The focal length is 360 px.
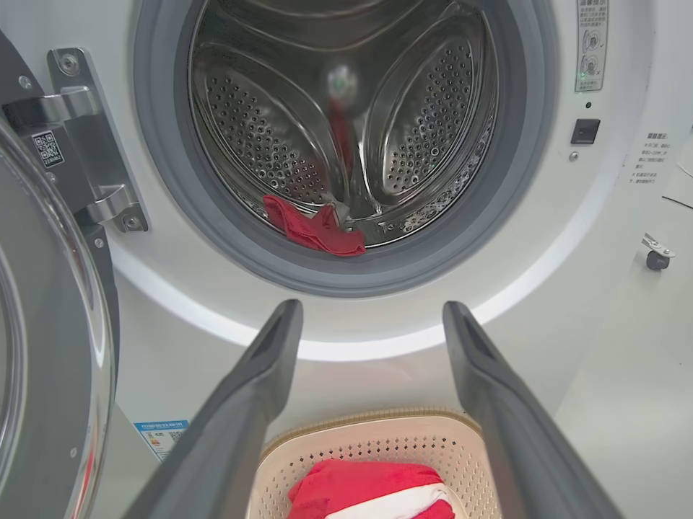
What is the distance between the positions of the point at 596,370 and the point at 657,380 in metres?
0.107

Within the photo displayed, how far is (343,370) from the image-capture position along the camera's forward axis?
38.2cm

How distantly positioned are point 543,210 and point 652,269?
83.8 centimetres

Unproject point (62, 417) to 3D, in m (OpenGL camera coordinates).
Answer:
(-0.166, -0.093, -0.215)

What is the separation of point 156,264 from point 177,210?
0.059 metres

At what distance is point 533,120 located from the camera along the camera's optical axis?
0.259 m

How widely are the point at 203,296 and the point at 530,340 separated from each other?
1.128 feet

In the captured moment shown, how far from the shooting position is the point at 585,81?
246mm

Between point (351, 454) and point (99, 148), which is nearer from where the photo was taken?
point (99, 148)

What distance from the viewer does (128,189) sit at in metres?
0.279

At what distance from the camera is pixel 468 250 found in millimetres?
323

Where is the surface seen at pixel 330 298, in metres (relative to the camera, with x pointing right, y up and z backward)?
(-0.015, -0.041, -0.356)

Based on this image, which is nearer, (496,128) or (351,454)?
(496,128)

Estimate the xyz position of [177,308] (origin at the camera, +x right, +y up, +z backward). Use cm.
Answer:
(-15.3, -4.5, -33.4)

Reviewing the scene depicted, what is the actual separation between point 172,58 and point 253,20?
13.71 inches

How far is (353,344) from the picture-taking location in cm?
38.0

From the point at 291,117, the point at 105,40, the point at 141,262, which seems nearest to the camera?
the point at 105,40

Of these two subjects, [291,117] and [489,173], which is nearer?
[489,173]

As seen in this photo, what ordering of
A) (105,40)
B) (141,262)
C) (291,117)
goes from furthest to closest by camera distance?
(291,117) > (141,262) > (105,40)

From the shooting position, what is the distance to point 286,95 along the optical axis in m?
0.573

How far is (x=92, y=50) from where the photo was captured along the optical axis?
234 mm

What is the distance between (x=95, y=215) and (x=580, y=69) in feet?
1.199

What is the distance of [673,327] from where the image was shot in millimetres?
680
